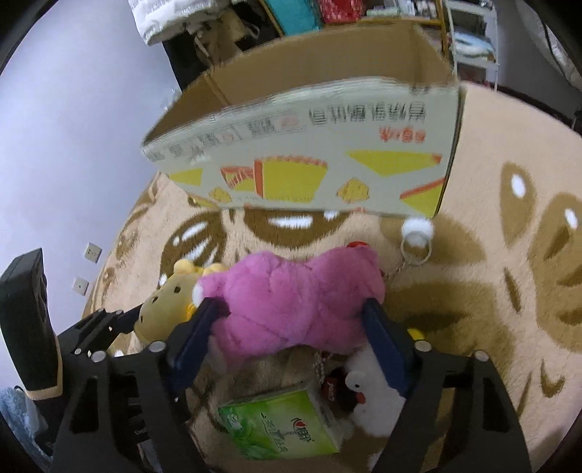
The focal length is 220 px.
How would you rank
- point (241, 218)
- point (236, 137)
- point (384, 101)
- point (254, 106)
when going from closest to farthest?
1. point (384, 101)
2. point (254, 106)
3. point (236, 137)
4. point (241, 218)

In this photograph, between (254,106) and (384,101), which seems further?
(254,106)

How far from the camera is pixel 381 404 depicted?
3.42 inches

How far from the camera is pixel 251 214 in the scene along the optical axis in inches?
8.86

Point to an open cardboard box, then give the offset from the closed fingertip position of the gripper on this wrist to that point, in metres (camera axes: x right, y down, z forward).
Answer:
(309, 153), offset (0.011, -0.088, -0.004)

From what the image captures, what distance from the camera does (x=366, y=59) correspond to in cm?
15.6

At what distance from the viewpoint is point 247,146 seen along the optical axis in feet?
0.429

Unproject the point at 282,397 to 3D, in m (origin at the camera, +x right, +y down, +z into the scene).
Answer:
(-0.004, 0.095, 0.113)

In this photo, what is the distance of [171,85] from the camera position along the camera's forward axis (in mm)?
871

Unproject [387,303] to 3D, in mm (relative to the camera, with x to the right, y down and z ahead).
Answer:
(67, 43, 141)

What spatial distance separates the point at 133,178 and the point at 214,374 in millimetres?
1170

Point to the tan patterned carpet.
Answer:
(509, 291)

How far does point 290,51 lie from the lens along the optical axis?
6.65 inches

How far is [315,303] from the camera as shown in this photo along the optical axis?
0.102 m

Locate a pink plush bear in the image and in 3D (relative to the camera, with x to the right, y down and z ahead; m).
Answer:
(295,302), at (0.002, 0.027, 0.098)

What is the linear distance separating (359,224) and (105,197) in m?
1.211

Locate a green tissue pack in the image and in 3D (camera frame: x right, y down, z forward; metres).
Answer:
(280, 426), at (-0.006, 0.114, 0.104)

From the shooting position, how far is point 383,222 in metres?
0.167

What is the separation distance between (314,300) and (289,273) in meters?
0.018

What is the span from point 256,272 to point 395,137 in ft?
0.318

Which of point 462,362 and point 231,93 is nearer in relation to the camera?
point 462,362

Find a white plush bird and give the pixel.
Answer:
[371,397]

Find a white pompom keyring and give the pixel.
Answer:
[417, 233]
